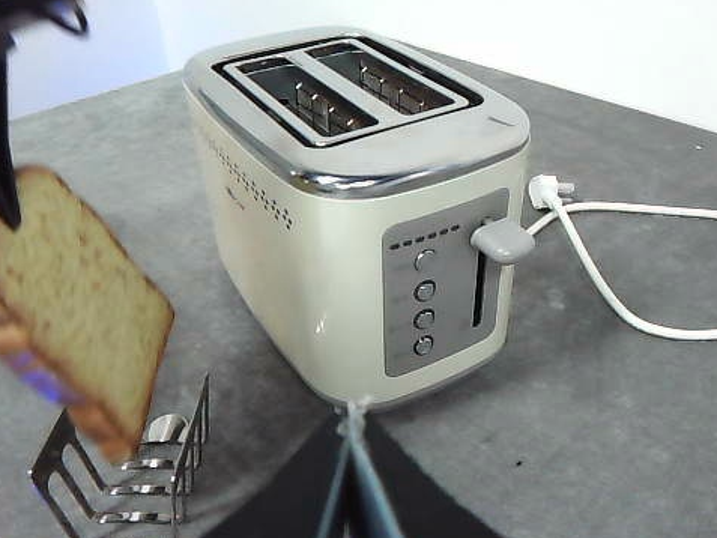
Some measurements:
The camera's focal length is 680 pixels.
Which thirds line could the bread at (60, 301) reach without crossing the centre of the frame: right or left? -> left
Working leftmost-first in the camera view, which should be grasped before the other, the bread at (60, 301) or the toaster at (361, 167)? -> the bread
